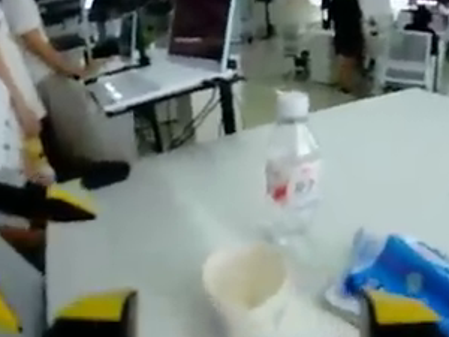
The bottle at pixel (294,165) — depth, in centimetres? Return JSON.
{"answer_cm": 31.3}
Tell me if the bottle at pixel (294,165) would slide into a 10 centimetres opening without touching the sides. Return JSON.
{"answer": true}
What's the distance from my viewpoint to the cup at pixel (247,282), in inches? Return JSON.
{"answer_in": 10.4}
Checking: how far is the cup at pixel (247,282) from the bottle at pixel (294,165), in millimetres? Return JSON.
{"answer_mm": 124}
